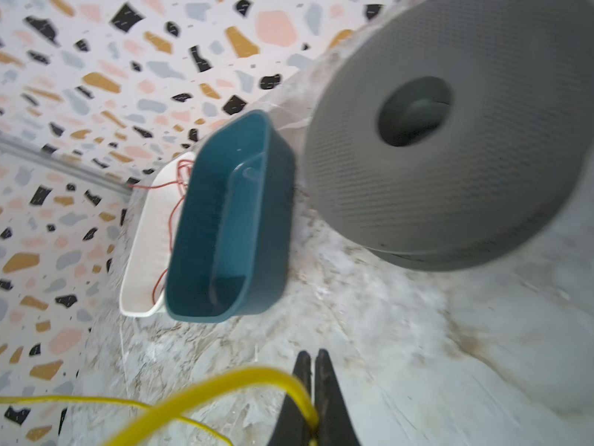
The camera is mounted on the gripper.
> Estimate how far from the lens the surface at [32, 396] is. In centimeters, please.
~63 centimeters
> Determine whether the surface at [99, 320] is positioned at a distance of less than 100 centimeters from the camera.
Yep
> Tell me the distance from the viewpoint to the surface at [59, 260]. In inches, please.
~28 inches
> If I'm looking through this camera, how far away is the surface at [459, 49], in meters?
~0.16 meters
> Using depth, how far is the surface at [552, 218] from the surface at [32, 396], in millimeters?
~994 millimeters
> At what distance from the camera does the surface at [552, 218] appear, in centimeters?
~16 centimeters
